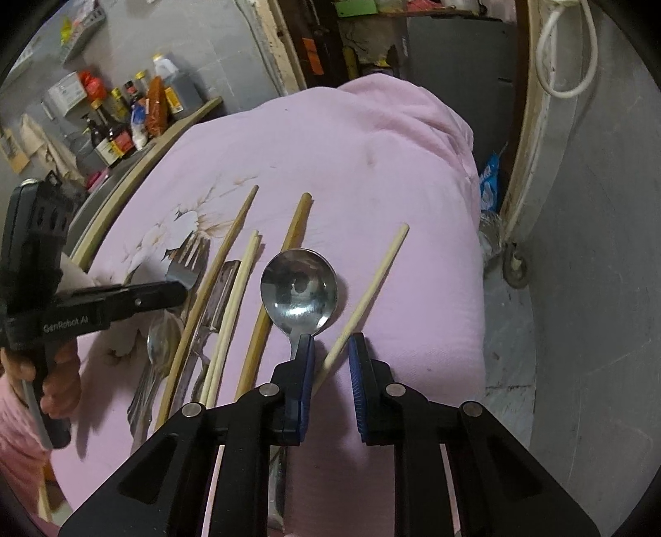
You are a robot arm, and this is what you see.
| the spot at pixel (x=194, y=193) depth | 25.7cm. |
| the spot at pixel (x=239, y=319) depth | 15.3cm. |
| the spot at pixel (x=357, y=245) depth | 15.7cm. |
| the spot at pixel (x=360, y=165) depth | 19.8cm. |
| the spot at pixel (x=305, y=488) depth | 8.9cm. |
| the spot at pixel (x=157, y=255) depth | 21.5cm. |
